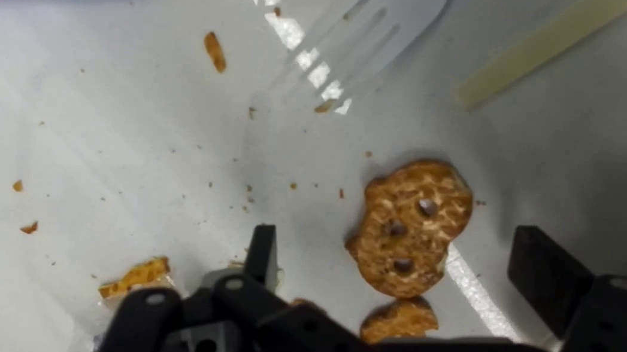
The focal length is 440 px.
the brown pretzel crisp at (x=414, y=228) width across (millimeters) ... 37
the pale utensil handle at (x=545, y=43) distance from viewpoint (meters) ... 0.143
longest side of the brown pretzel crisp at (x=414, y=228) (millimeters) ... 59
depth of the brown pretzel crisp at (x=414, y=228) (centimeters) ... 16.8
